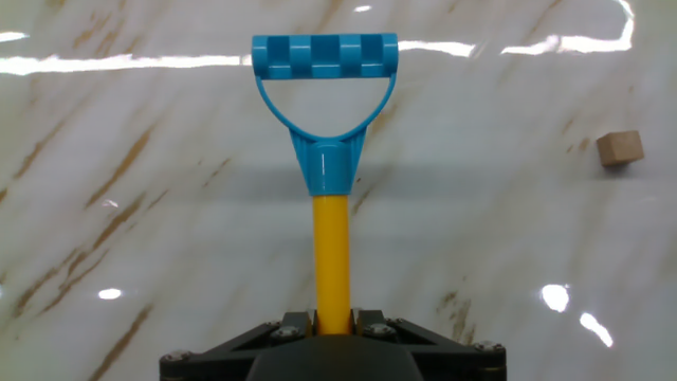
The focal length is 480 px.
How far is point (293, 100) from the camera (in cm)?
34.9
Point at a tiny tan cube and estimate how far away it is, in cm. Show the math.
Location: (619, 144)
Opposite edges: (616, 132), (623, 163)
Apparent size = sqrt((623 - 616)**2 + (163 - 132)**2) = 32 px
Real size ~ 2.1 cm
Depth = focal length * real size / apparent size = 480 * 2.1 / 32 = 31.5 cm
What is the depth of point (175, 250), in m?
0.333
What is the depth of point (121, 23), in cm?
36.4
